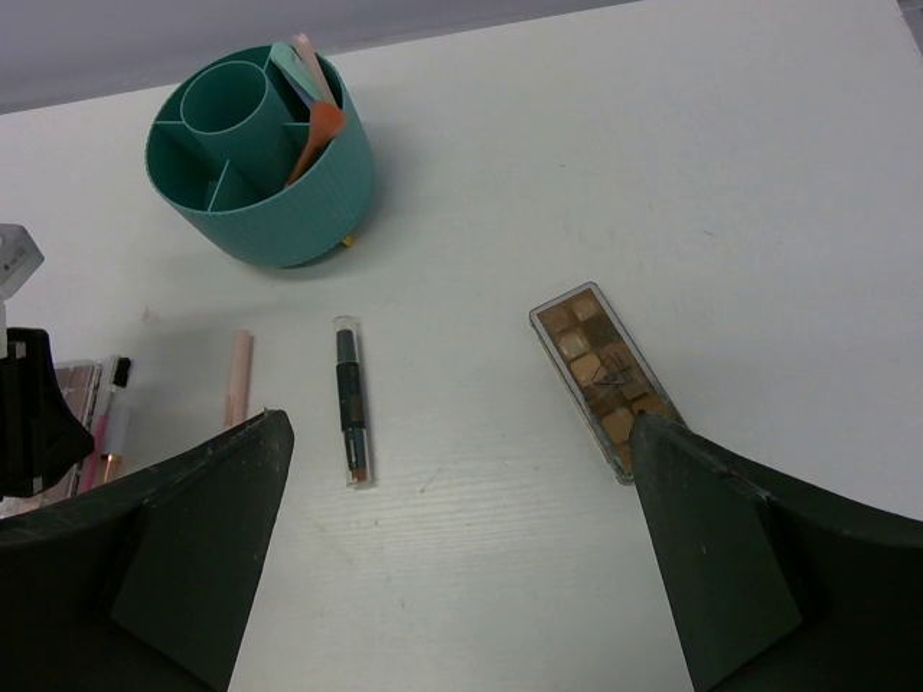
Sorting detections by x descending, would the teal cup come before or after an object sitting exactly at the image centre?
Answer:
After.
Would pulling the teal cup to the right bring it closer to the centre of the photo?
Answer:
Yes.
